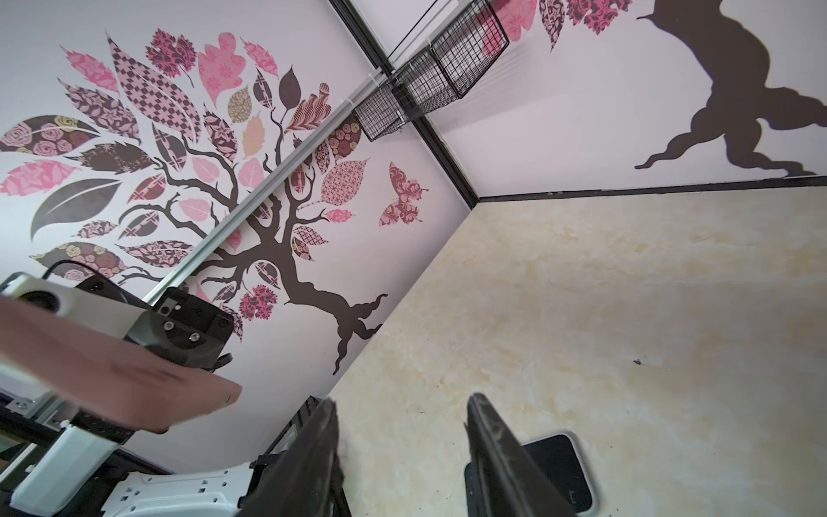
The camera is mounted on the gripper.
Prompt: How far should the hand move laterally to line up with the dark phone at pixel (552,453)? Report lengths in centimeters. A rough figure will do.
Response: Right by 18 centimeters

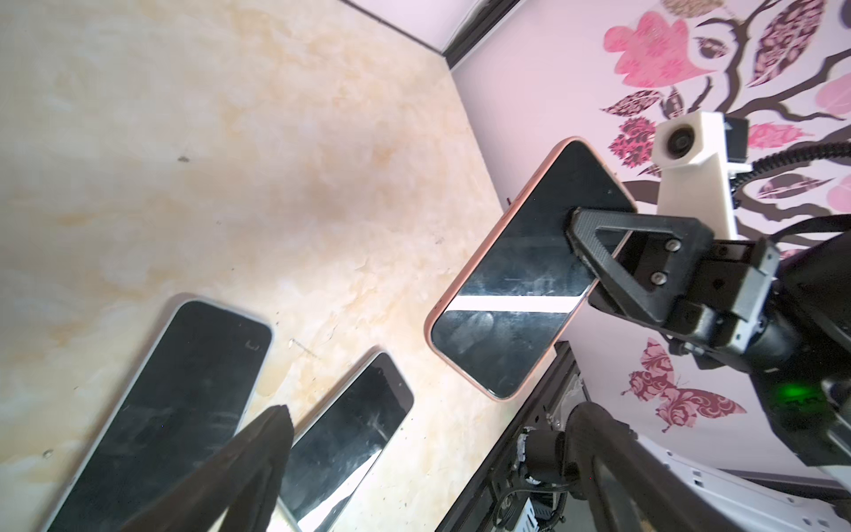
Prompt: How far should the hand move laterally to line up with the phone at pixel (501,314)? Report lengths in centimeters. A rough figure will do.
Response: Right by 4 centimeters

